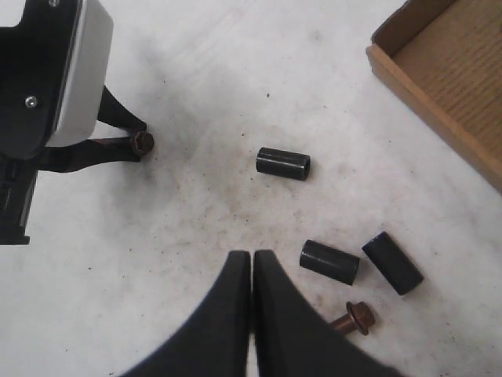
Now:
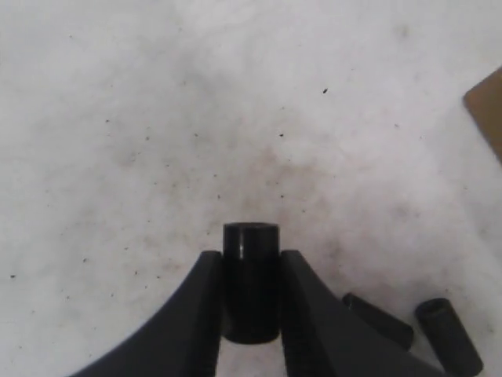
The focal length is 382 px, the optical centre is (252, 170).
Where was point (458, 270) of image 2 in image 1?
[396, 207]
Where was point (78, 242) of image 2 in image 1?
[125, 239]
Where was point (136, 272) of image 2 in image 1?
[163, 253]
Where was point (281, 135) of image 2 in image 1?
[243, 135]
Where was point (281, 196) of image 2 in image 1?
[251, 179]
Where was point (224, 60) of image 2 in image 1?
[197, 93]
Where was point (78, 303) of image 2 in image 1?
[130, 281]
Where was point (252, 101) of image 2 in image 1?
[220, 116]
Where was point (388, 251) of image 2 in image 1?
[337, 203]
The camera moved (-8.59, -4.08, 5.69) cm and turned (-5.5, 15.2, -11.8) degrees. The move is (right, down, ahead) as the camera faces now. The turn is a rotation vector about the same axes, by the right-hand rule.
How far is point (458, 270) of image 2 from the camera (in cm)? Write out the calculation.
In image 1: (396, 207)
Lens distortion: small
Corrected for the turn = (396, 207) rotated by (5.5, -15.2, 11.8) degrees = (282, 186)
Shift in x = 282 − 458 = -176 px
Pixels from centre = 282 − 252 = 30 px
Depth = (focal length × move right − pixels from centre × move ahead) / shift = (382 × (-8.59) − 30 × 5.69) / (-176) = (-3281.38 − 170.7) / (-176) = -3452.08 / (-176) = 19.6 cm
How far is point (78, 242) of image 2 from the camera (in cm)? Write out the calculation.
In image 1: (125, 239)
Lens distortion: small
Corrected for the turn = (125, 239) rotated by (5.5, -15.2, 11.8) degrees = (-9, 167)
Shift in x = -9 − 78 = -87 px
Pixels from centre = -9 − 252 = -261 px
Depth = (focal length × move right − pixels from centre × move ahead) / shift = (382 × (-8.59) − (-261) × 5.69) / (-87) = (-3281.38 − (-1485.09)) / (-87) = -1796.29 / (-87) = 20.6 cm
